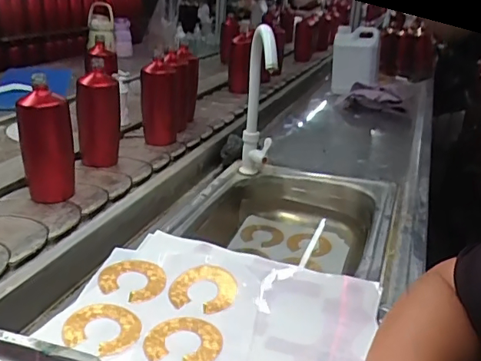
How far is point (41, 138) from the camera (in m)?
0.834
